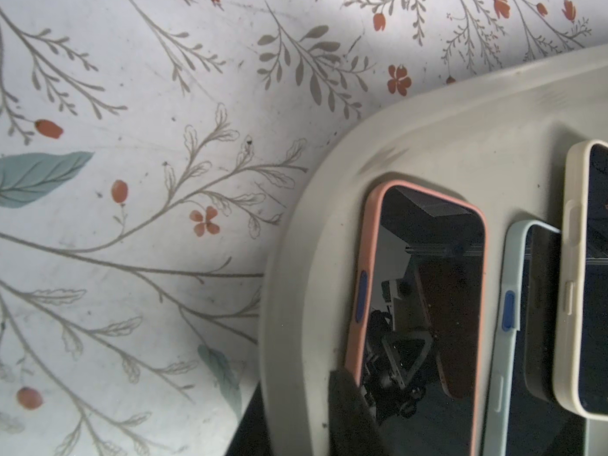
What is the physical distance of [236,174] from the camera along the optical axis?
12.6 centimetres

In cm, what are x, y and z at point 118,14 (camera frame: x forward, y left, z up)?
(11.3, 7.3, 7.9)

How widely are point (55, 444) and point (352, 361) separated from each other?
0.109 m

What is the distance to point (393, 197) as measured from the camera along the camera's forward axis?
0.423 ft

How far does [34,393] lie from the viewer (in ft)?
0.328

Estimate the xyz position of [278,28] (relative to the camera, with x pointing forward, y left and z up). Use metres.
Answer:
(0.136, 0.012, 0.089)

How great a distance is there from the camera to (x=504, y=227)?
0.541 feet

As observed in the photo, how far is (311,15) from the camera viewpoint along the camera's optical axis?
0.465 feet

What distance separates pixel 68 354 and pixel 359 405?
0.100m

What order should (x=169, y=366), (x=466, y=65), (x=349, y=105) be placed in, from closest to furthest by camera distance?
(x=169, y=366) < (x=349, y=105) < (x=466, y=65)

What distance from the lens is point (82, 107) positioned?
108 millimetres

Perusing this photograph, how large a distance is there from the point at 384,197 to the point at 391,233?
1.5cm

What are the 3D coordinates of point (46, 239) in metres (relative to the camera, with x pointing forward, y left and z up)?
(0.103, 0.091, -0.004)

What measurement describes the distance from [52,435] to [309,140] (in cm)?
14.2

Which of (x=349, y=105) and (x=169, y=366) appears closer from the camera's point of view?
(x=169, y=366)

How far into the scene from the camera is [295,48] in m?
0.138

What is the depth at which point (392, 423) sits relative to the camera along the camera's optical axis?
0.126m

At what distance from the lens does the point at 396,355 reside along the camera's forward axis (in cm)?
12.7

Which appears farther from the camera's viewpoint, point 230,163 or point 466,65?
point 466,65

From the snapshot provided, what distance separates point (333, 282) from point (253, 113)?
3.08 inches

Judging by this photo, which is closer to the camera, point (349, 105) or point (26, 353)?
point (26, 353)

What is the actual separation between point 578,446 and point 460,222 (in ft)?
0.459

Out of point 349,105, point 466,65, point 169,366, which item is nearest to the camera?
point 169,366
